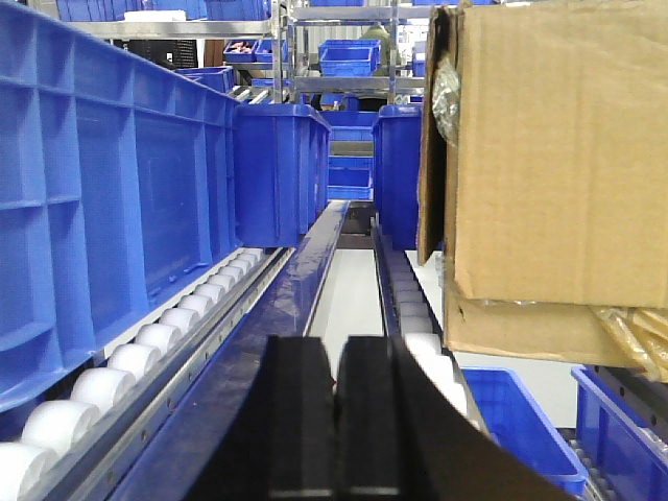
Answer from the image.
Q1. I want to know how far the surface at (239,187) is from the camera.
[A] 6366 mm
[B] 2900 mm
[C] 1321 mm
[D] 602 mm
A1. [D]

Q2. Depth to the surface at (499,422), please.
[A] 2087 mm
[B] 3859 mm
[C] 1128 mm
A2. [C]

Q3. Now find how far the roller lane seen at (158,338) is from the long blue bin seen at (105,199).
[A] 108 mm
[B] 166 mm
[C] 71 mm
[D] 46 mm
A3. [A]

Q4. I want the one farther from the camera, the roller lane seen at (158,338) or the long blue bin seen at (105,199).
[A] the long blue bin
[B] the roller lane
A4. [B]

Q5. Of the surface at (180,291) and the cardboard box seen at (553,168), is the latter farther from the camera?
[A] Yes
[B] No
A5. [B]

